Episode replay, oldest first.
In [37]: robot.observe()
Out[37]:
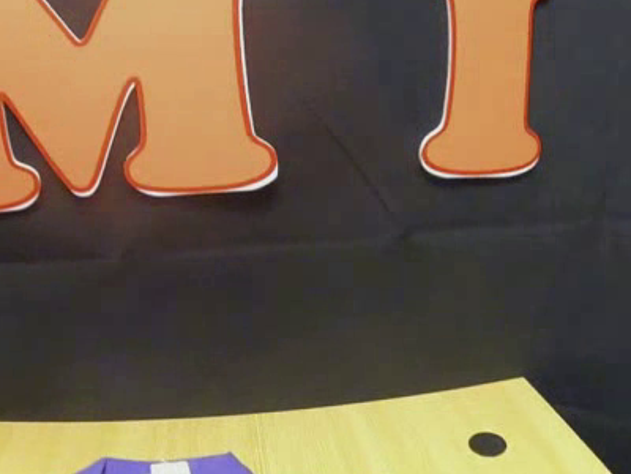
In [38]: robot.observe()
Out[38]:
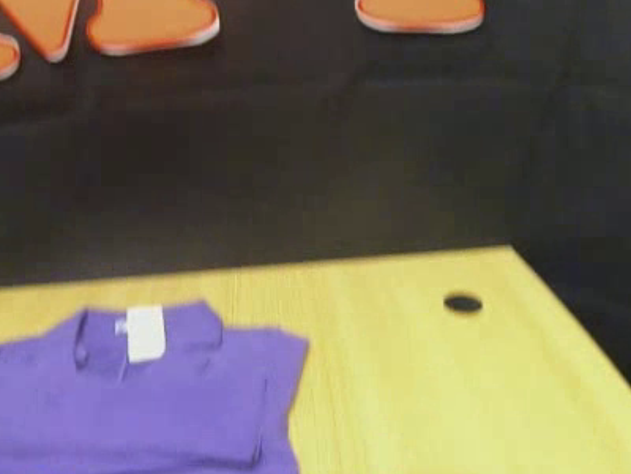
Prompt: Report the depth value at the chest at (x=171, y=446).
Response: 410mm

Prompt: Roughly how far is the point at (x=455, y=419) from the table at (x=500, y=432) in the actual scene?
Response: 49mm

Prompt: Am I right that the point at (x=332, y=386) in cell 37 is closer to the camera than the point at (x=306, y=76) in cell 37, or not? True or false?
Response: False

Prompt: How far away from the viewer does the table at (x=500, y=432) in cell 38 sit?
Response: 431mm

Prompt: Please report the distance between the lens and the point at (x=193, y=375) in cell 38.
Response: 515mm

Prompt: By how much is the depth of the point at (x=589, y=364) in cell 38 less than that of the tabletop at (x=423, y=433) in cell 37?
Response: 107mm

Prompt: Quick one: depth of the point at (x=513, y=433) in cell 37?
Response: 609mm

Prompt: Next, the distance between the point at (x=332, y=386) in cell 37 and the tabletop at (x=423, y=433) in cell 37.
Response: 146mm

